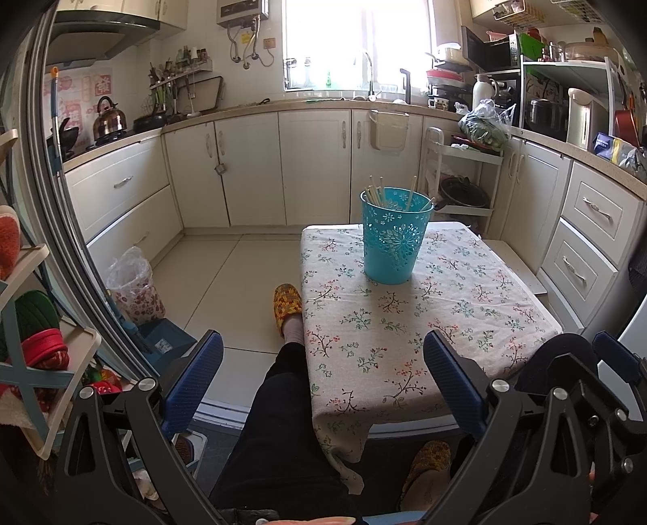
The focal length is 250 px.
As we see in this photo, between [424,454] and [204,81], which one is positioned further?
[204,81]

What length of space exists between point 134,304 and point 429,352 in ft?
3.541

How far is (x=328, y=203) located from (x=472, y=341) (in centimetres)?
114.8

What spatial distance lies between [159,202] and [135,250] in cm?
55.8

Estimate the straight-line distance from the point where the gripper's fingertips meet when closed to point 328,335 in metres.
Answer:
0.256

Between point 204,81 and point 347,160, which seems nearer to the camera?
point 347,160

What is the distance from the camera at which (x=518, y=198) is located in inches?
32.44

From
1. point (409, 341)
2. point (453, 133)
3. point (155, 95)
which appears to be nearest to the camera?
point (409, 341)

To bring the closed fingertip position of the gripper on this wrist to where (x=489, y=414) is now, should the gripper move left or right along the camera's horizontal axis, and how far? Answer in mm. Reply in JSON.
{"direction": "right", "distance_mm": 56}

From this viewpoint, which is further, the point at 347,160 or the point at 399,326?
the point at 347,160

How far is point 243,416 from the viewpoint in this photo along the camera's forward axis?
63.4 cm

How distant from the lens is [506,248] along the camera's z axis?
0.885m

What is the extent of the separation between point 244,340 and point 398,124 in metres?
1.130

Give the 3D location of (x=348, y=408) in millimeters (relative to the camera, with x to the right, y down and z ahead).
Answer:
(34, 184, 273)

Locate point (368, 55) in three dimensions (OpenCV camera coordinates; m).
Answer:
(0.327, -1.440, 1.263)

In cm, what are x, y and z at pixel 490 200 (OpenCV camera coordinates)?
(86.8, -32.1, 103.9)

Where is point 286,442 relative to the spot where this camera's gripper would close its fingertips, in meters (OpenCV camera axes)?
(-0.045, 0.194, 0.124)

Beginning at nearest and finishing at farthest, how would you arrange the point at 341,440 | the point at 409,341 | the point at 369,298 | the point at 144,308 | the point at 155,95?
the point at 341,440
the point at 409,341
the point at 369,298
the point at 144,308
the point at 155,95

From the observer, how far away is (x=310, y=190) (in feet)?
4.367

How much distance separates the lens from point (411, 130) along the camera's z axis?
3.557 ft

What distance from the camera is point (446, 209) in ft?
3.367

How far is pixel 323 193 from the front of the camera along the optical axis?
1.339 meters

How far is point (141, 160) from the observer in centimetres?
101.7

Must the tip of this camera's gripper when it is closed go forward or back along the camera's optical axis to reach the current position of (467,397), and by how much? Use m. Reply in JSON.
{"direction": "back", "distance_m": 0.061}

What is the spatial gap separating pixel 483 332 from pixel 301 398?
32.2 centimetres

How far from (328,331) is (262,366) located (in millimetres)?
527

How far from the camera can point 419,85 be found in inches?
54.44
